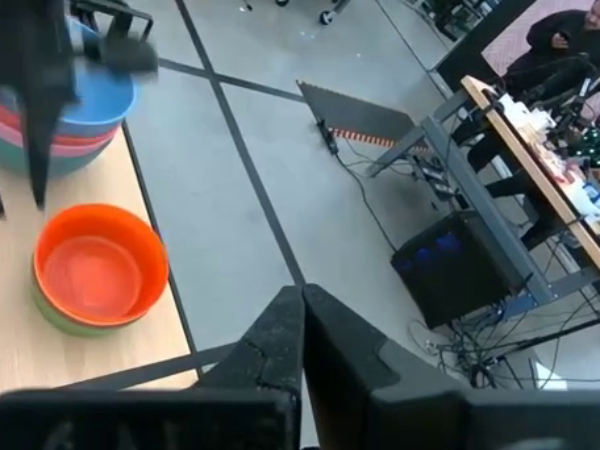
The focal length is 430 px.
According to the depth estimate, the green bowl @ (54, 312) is 1.1 feet from the camera.
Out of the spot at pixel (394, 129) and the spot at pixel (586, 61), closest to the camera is the spot at pixel (586, 61).
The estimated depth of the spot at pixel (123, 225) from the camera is 1.3 feet.
